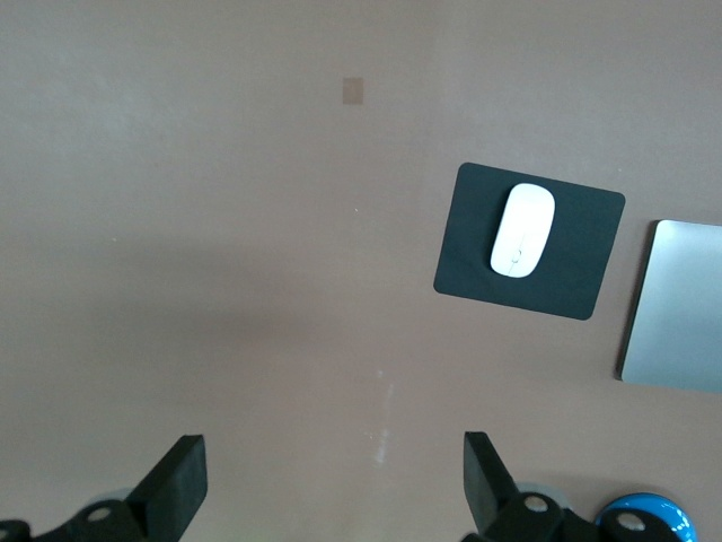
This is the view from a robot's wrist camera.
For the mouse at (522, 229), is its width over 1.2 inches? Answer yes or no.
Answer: yes
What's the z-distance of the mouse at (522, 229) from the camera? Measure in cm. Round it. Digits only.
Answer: 52
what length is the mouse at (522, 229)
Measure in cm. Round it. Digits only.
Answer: 11
